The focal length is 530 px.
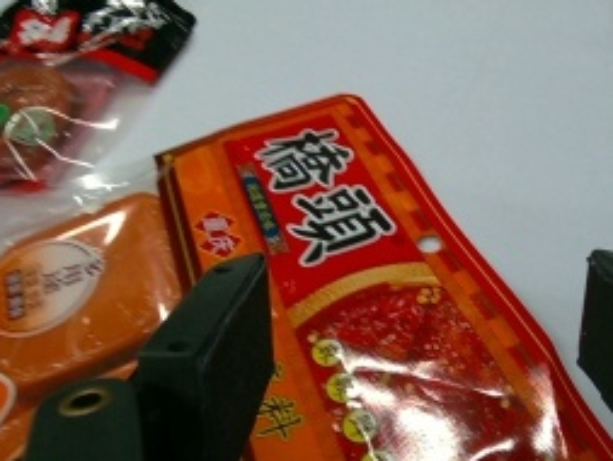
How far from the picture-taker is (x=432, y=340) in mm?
141

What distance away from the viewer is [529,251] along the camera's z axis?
157 millimetres

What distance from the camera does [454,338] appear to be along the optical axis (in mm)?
140

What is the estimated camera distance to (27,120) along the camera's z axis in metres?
0.245

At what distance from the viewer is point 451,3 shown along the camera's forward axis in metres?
0.256

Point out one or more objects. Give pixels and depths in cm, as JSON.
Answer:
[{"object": "packet", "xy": [403, 323], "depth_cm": 14.6}]

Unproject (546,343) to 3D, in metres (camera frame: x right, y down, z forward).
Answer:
(0.065, 0.030, 0.133)

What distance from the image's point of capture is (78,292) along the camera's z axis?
0.555ft

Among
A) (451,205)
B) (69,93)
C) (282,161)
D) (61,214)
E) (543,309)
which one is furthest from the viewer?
(69,93)

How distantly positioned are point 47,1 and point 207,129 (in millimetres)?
148

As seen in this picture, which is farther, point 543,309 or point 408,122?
point 408,122

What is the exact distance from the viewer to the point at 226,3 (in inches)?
12.22

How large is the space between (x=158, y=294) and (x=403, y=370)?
7.6 cm

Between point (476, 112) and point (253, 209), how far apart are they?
0.313ft

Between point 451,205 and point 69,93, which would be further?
point 69,93

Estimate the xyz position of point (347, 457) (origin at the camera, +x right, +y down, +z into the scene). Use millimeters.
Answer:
(10, 55, 125)

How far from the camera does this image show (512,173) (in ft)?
0.585

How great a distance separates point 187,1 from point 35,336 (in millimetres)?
231
